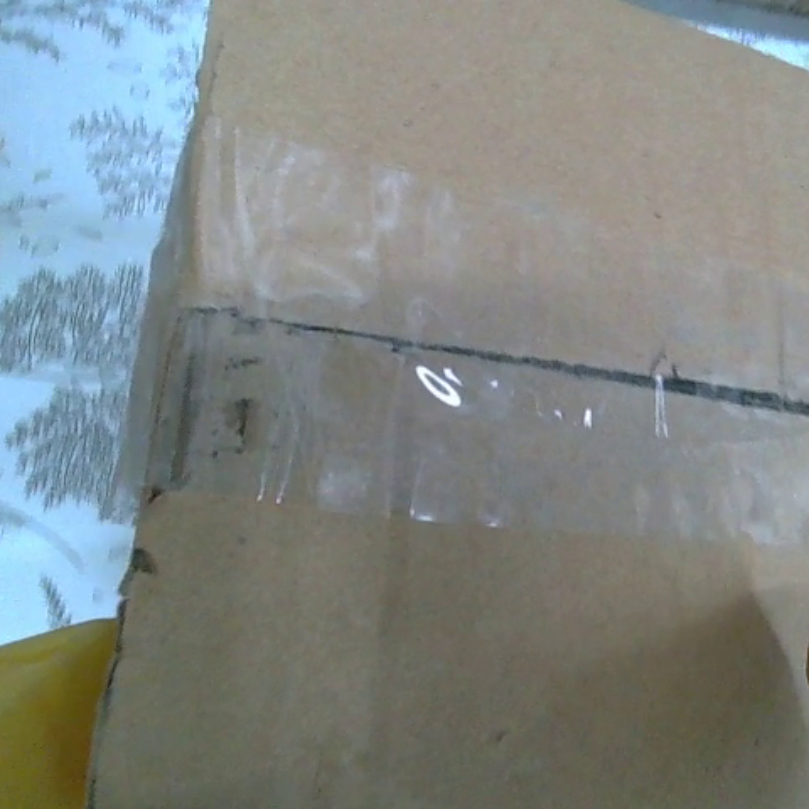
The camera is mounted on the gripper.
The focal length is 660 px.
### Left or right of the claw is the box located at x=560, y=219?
right

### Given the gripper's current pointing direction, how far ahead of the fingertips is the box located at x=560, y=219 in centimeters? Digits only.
3.6

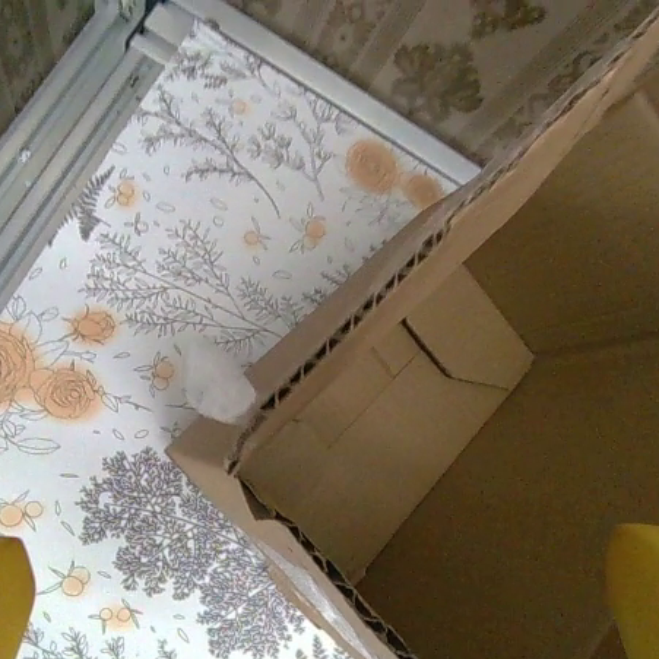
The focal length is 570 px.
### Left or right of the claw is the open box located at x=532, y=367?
right

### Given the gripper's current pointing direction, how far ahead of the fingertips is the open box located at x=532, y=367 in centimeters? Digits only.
27.4

